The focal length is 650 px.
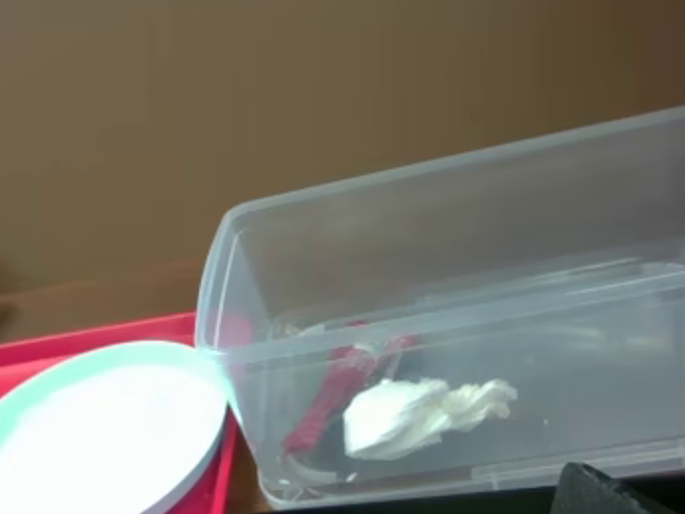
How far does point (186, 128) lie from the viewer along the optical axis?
1.889ft

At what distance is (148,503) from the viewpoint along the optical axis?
1.110ft

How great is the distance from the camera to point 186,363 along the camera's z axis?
1.442 ft

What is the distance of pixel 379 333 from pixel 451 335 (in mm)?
30

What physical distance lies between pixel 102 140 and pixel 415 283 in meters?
0.32

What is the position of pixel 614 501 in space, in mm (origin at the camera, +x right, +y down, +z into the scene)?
(33, 31, 87)

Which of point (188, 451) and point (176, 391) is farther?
point (176, 391)

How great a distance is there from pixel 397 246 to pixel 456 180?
0.06m

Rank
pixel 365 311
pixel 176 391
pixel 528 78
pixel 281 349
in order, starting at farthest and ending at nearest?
1. pixel 528 78
2. pixel 365 311
3. pixel 176 391
4. pixel 281 349

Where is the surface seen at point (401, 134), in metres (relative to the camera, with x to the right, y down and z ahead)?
(0.050, -0.109, 0.588)

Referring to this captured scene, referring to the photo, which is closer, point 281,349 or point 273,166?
point 281,349

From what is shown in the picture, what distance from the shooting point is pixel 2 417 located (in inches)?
16.31

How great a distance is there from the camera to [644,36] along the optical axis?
1.855ft

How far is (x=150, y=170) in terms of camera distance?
59.1 cm

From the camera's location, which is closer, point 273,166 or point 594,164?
point 594,164

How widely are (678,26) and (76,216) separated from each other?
0.55m

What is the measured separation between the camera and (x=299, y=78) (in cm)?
56.2

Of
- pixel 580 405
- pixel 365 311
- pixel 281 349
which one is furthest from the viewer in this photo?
pixel 365 311

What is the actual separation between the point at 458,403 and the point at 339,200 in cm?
17.2

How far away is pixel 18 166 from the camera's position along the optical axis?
0.58 m

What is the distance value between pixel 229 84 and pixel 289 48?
6.0 cm

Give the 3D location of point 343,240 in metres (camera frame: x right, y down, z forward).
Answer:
(-0.001, -0.012, 0.448)

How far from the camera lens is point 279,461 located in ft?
1.07
